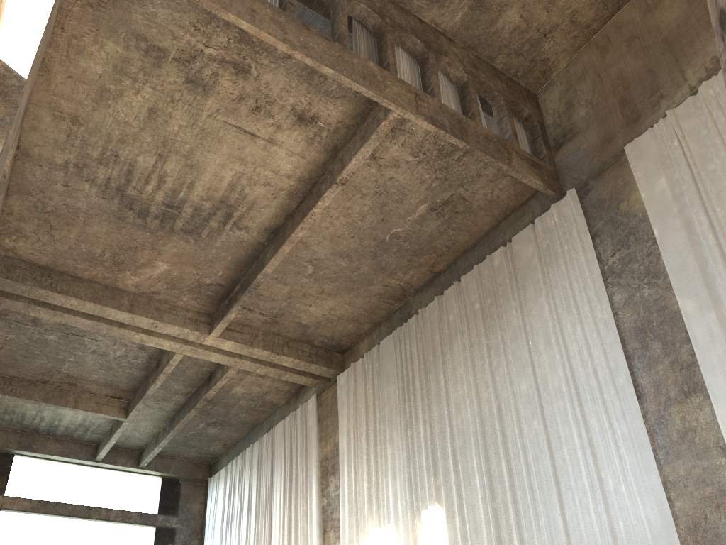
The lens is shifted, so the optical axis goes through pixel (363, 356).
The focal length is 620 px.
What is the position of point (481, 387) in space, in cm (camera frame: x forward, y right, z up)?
(1123, 214, -56)

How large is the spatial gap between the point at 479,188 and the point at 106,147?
6.44 m

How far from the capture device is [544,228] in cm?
1089

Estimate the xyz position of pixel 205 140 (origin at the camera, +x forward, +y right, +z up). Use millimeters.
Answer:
(10183, -2567, 3527)

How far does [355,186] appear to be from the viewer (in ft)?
36.7

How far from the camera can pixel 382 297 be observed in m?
14.2

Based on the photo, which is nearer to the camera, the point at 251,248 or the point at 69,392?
the point at 251,248

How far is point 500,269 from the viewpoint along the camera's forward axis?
455 inches

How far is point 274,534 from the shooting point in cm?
1673

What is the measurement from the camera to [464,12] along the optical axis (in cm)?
1076

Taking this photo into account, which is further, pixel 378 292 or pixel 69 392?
pixel 69 392

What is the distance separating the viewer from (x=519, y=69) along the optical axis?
11763mm

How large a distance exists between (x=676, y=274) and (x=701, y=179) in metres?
1.36

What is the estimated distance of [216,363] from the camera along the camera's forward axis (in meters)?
16.5

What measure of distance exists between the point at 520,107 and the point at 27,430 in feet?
56.3

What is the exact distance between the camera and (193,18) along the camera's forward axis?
8.42 meters

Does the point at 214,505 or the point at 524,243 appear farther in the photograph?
the point at 214,505

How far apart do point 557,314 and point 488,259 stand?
225cm

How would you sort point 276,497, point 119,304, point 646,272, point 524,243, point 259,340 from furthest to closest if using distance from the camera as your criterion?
point 276,497
point 259,340
point 119,304
point 524,243
point 646,272

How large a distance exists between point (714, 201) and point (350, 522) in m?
9.33

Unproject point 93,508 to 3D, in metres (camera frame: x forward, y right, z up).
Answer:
(20.24, -8.76, -4.92)

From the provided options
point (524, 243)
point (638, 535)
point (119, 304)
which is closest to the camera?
point (638, 535)

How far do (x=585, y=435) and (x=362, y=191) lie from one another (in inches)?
225
